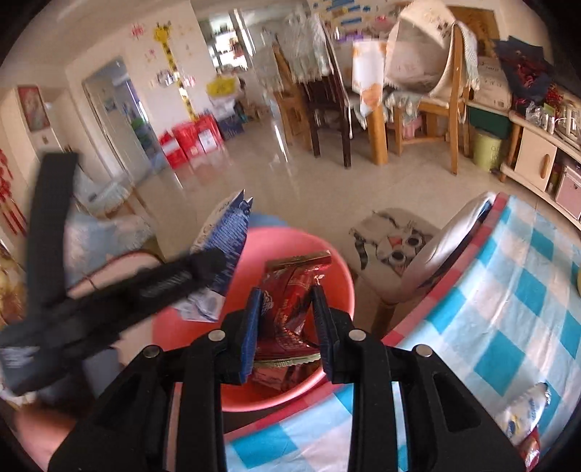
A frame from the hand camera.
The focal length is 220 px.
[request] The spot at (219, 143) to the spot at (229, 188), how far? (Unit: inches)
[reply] 55.1 inches
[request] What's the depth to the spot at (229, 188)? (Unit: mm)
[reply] 1623 millimeters
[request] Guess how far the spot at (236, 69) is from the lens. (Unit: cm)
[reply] 256.9 centimeters
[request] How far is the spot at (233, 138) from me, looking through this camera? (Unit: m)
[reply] 2.698 meters
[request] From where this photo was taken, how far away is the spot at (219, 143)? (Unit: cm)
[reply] 262.9 centimeters
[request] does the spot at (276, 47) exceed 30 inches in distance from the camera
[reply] Yep
